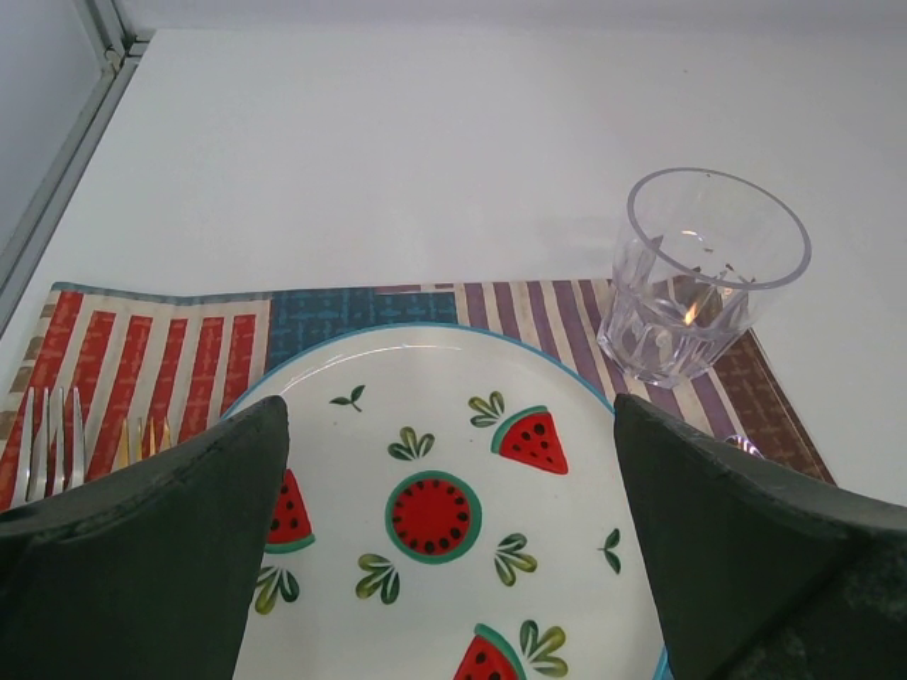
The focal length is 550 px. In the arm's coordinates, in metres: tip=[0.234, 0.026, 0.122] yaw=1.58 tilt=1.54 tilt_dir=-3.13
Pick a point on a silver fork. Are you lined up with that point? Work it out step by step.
Silver fork: pixel (33, 471)
Where the gripper would land if lowered vertically: (438, 543)
Error right in the image ≈ -0.180 m
Error up in the image ≈ 0.027 m
Image right, in the arm's axes = (cos(yaw), sin(yaw)) = (cos(1.58), sin(1.58)) = (-0.009, 1.000)
Image up, in the arm's axes = (-sin(yaw), cos(yaw)) = (-1.000, -0.009)
Move = error right * image right + error up * image up = -0.180 * (-0.009, 1.000) + 0.027 * (-1.000, -0.009) = (-0.025, -0.180) m
Target = tip + move = (0.234, 0.026) + (-0.025, -0.180) = (0.209, -0.154) m
Length of the move = sqrt((-0.025)^2 + (-0.180)^2) = 0.182 m
Lined up (within 0.02 m)? 0.182 >= 0.02, so no
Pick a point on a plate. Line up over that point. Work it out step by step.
Plate: pixel (451, 539)
Where the gripper would land if lowered vertically: (438, 543)
Error right in the image ≈ 0.005 m
Error up in the image ≈ 0.002 m
Image right, in the arm's axes = (cos(yaw), sin(yaw)) = (cos(1.58), sin(1.58)) = (-0.009, 1.000)
Image up, in the arm's axes = (-sin(yaw), cos(yaw)) = (-1.000, -0.009)
Move = error right * image right + error up * image up = 0.005 * (-0.009, 1.000) + 0.002 * (-1.000, -0.009) = (-0.002, 0.005) m
Target = tip + move = (0.234, 0.026) + (-0.002, 0.005) = (0.232, 0.031) m
Length of the move = sqrt((-0.002)^2 + 0.005^2) = 0.005 m
Already lined up (within 0.02 m)? 0.005 < 0.02, so yes
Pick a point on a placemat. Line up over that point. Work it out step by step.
Placemat: pixel (156, 360)
Where the gripper would land if lowered vertically: (438, 543)
Error right in the image ≈ -0.151 m
Error up in the image ≈ 0.093 m
Image right, in the arm's axes = (cos(yaw), sin(yaw)) = (cos(1.58), sin(1.58)) = (-0.009, 1.000)
Image up, in the arm's axes = (-sin(yaw), cos(yaw)) = (-1.000, -0.009)
Move = error right * image right + error up * image up = -0.151 * (-0.009, 1.000) + 0.093 * (-1.000, -0.009) = (-0.092, -0.152) m
Target = tip + move = (0.234, 0.026) + (-0.092, -0.152) = (0.142, -0.126) m
Length of the move = sqrt((-0.092)^2 + (-0.152)^2) = 0.178 m
Already lined up (within 0.02 m)? 0.178 >= 0.02, so no
